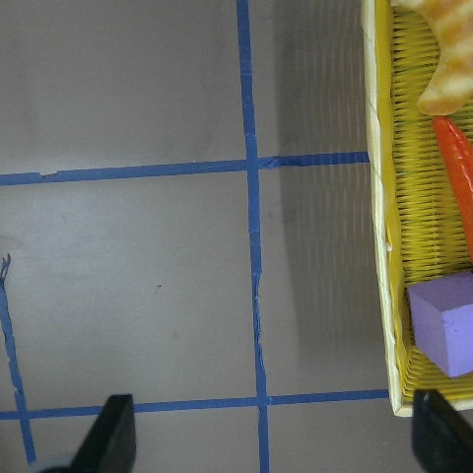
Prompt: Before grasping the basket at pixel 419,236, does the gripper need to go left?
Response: nope

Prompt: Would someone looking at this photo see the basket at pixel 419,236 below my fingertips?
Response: nope

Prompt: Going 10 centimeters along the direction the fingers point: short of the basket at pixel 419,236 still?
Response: yep

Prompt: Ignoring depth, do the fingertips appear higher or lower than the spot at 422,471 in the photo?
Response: higher

